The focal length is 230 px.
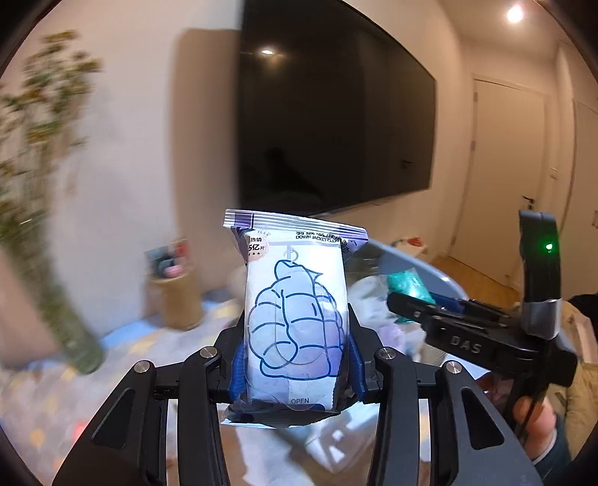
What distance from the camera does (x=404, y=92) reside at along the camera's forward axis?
1.805 ft

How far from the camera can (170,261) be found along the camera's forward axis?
0.351m

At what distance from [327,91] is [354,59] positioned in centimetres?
14.1

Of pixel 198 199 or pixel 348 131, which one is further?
pixel 348 131

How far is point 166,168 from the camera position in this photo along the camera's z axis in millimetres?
334

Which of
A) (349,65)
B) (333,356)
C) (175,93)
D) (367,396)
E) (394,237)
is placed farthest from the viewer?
(394,237)

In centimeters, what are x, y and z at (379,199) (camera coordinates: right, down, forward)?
(24.4, -14.6, 63.3)

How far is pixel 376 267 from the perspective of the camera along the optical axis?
494 mm

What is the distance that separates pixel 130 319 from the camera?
37.2cm

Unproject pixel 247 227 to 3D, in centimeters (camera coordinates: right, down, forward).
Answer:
(-2.4, -1.1, 11.3)

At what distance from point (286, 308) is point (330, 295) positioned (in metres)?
0.021

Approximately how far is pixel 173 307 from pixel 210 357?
33.7 centimetres

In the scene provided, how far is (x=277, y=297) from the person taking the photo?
9.5cm

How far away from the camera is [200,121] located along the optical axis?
33.8cm

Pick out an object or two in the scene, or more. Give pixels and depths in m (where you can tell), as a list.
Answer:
- door (505, 168)
- large dark TV (336, 123): 0.423 m
- patterned table (56, 393)
- glass vase (55, 308)
- tan round container (176, 295): 0.341 m
- teal bag (409, 286): 0.178 m

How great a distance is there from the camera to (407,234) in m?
1.215

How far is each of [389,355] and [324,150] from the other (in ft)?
1.395

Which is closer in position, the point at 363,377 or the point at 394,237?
the point at 363,377
